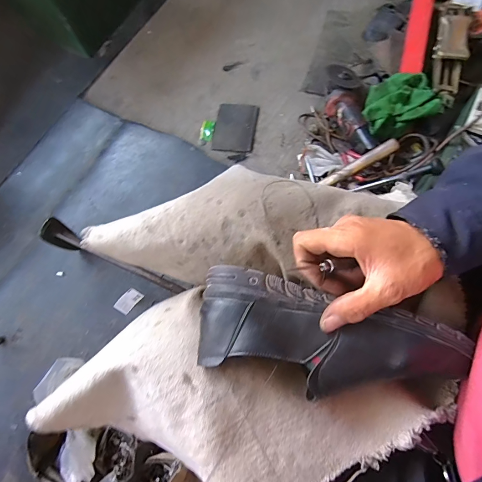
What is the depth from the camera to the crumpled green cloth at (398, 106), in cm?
73.0
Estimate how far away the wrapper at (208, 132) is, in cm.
89.9
